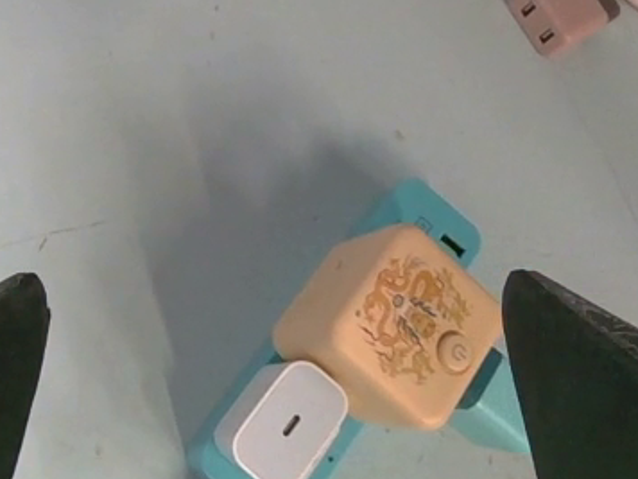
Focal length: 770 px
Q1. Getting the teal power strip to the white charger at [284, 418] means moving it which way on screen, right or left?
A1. left

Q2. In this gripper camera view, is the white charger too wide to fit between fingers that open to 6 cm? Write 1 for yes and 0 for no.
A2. 0

